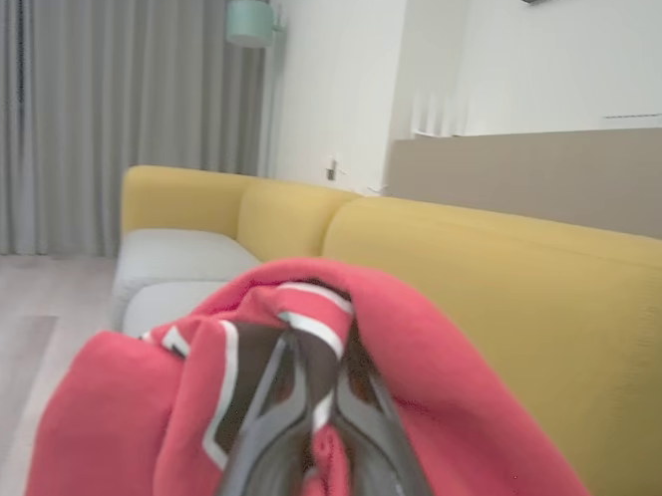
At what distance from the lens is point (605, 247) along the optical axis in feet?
2.56

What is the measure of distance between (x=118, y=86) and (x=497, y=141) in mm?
2687

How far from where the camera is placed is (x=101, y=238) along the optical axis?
328.3 centimetres

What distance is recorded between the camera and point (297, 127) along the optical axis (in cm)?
288.4

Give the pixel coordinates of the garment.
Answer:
(479,479)

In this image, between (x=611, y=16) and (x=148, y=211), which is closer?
(x=611, y=16)

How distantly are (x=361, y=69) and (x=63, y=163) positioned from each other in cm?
209.8

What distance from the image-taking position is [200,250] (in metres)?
2.02

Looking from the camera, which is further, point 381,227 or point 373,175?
point 373,175

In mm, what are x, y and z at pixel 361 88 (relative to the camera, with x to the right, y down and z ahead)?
(128, -680, 2169)

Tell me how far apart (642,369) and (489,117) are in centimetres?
133.3

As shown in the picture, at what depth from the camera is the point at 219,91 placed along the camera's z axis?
11.392 ft

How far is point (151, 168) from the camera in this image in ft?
8.68

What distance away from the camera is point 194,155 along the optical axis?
3.46m

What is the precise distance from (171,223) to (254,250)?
0.61m

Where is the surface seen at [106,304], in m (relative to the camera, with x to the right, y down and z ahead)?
(-1.072, 0.268, 2.272)

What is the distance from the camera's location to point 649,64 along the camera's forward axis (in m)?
1.29

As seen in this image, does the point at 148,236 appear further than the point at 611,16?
Yes
